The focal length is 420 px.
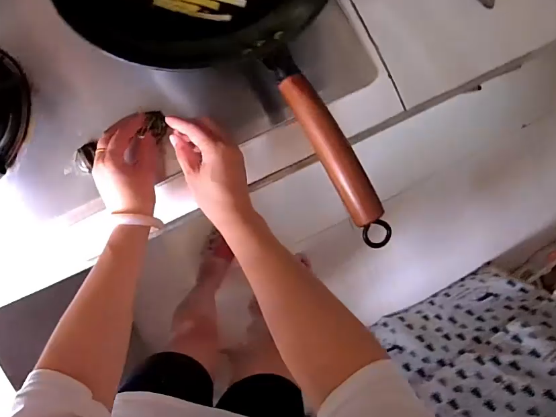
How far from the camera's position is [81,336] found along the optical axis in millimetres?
347

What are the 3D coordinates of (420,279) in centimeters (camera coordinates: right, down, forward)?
(51.2, 24.6, 139.3)

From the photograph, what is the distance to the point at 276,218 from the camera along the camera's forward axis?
116.2 centimetres

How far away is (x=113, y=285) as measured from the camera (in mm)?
390

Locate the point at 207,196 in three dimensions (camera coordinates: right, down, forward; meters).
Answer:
(-0.075, -0.013, 0.438)

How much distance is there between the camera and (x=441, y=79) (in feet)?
1.805

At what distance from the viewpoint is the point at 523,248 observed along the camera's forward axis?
1435mm

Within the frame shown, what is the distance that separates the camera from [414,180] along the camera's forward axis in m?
1.278

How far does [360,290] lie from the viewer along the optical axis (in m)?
1.398

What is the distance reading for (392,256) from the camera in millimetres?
1350

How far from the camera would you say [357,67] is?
0.545 meters
